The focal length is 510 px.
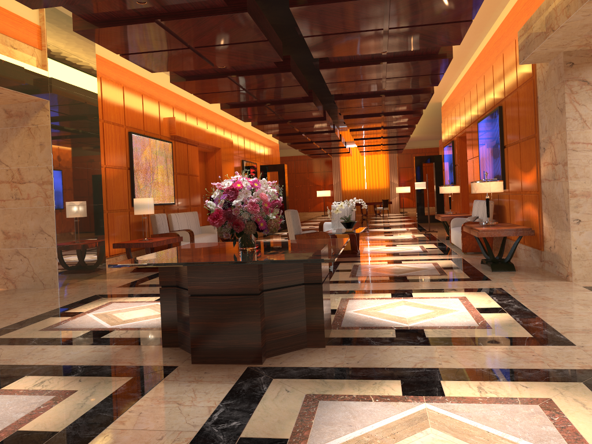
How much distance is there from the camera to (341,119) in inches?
800

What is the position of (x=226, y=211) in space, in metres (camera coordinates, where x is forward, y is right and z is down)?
(4.03, -0.54, 0.08)

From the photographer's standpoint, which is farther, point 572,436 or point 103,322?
point 103,322

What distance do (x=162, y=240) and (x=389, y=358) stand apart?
594cm

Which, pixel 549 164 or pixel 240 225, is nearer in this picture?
pixel 240 225

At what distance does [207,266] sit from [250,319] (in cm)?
48

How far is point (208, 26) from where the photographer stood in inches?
245

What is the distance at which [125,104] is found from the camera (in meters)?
9.83

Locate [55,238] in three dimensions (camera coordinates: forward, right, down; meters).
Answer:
(7.49, -3.52, 0.54)

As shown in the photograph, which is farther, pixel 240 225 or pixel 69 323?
pixel 69 323

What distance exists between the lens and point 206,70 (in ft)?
28.5

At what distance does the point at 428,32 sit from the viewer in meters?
6.84

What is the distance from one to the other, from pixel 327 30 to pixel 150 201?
4.27 metres

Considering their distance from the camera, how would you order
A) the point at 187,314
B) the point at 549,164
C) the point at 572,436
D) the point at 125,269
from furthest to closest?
1. the point at 125,269
2. the point at 549,164
3. the point at 187,314
4. the point at 572,436

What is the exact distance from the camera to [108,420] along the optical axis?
2.76 m

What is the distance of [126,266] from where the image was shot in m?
3.57

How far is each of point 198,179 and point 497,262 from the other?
335 inches

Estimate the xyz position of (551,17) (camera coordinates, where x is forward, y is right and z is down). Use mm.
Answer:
(5359, 2670, -1924)

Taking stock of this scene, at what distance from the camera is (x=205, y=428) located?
261 cm

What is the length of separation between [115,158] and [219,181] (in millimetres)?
5976

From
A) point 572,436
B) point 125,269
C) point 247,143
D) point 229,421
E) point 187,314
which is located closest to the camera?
point 572,436

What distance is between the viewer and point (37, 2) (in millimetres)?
5265

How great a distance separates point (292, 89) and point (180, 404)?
7.93m
